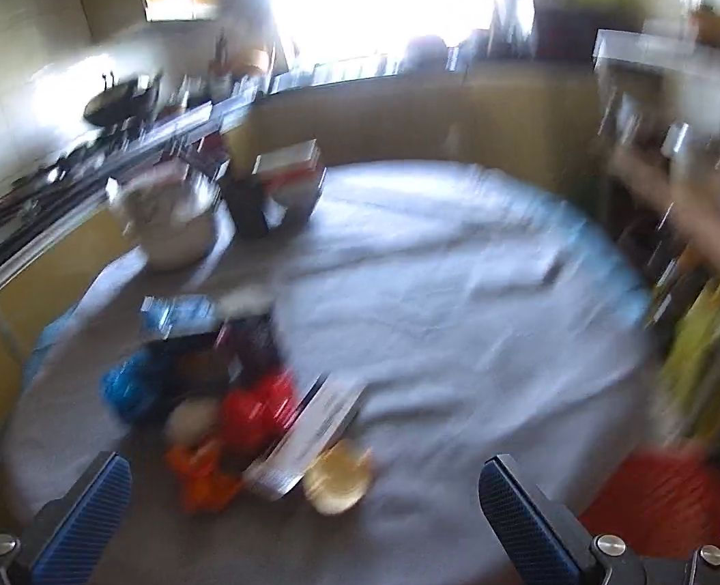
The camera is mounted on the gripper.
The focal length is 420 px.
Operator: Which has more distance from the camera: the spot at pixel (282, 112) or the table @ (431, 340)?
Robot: The spot at pixel (282, 112)
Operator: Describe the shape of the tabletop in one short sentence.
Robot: The tabletop is rounded.
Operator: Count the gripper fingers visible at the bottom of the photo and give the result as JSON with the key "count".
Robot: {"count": 2}
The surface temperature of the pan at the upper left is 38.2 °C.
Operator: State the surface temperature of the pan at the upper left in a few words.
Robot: 38.2 °C
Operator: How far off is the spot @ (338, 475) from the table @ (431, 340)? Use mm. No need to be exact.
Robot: 182 mm
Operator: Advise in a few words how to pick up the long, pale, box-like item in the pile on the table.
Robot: Grip gently across its narrow sides.
